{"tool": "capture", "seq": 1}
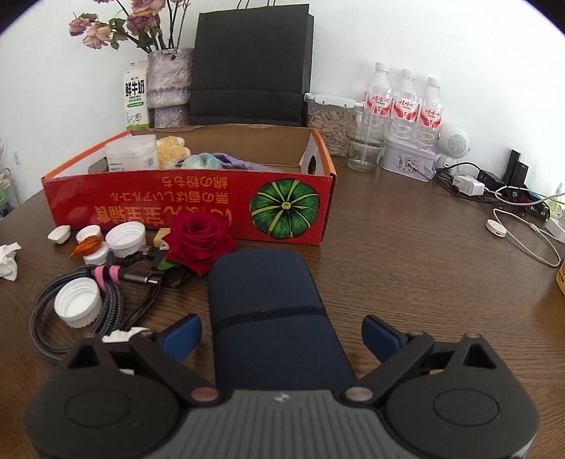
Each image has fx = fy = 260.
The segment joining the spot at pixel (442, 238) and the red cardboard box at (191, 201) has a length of two hundred ninety millimetres.
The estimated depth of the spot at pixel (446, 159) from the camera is five hundred one millimetres.
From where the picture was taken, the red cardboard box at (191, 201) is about two hundred nineteen millimetres away.
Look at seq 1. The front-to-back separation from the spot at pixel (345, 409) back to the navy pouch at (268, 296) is one hundred three millimetres.
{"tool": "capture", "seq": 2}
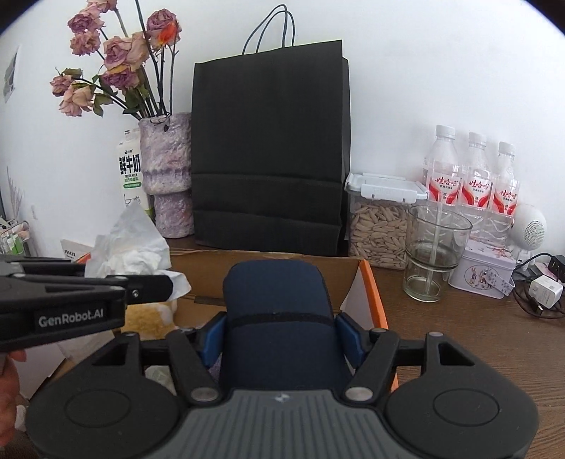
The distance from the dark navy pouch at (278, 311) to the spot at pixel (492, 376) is ninety-five millimetres.
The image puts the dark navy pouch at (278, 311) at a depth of one hundred twenty-three millimetres.
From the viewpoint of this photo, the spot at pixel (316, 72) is two hundred eighty-four millimetres away.
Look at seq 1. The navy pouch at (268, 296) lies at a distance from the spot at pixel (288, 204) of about ninety-six millimetres.
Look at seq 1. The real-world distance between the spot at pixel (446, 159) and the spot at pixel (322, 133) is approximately three hundred four millimetres.
